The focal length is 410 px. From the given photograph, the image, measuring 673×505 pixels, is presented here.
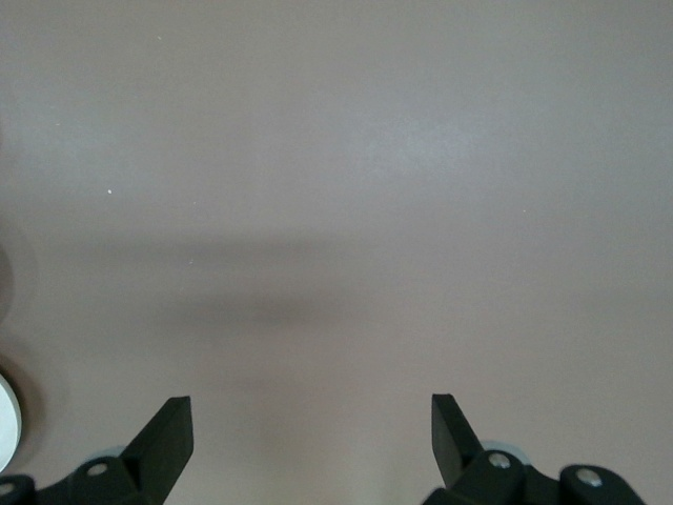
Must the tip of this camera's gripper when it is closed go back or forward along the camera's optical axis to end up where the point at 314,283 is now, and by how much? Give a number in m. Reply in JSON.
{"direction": "forward", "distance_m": 0.409}

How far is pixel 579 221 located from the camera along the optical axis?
549 mm

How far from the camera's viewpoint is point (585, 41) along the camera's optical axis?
510 millimetres

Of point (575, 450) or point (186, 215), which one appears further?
point (575, 450)

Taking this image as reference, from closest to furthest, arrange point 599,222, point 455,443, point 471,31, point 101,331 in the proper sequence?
point 455,443, point 471,31, point 599,222, point 101,331

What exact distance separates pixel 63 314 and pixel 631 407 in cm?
84.5

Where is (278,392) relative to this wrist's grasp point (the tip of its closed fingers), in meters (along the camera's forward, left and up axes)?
(0.439, 0.080, -0.146)

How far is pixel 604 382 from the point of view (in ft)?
1.926

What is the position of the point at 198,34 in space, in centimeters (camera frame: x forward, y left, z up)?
(52.1, 18.2, 28.4)

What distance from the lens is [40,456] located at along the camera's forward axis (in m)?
0.632

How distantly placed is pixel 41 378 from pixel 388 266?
54.7cm

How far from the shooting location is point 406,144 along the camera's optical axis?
0.538m

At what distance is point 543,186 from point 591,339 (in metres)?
0.232

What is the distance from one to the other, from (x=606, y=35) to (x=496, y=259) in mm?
312

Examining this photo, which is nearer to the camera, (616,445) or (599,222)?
(599,222)

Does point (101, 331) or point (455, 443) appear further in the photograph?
point (101, 331)

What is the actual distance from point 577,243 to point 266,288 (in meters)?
0.435

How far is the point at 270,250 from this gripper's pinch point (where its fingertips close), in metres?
0.416

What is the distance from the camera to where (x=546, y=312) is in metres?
0.572

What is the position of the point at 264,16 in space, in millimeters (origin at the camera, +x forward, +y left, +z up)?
(515, 95, 303)

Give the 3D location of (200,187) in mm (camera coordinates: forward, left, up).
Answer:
(554, 189, 90)

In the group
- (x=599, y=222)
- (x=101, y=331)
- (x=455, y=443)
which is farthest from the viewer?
(x=101, y=331)

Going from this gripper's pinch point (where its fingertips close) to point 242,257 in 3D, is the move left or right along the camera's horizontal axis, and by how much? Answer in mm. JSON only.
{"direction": "left", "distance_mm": 124}

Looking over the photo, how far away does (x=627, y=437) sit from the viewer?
0.601 m

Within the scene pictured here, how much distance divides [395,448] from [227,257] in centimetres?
38.1

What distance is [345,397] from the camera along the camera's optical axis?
60.2 cm

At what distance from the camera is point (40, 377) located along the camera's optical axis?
0.608 meters
